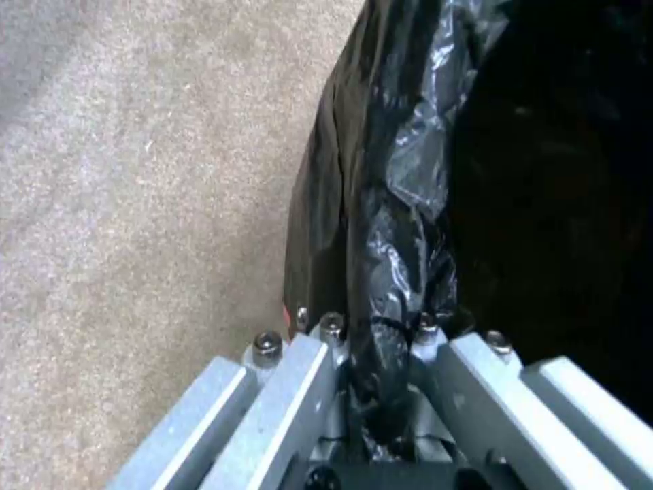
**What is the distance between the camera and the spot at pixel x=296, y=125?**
33.5 centimeters

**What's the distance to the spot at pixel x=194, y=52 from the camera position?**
30.8 centimeters

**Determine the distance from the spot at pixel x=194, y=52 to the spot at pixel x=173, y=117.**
5.1 centimeters

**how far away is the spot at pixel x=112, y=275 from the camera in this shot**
28.3 centimeters

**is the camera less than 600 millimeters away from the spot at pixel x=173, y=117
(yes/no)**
yes

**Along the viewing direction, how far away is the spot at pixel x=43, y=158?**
27.1 centimeters

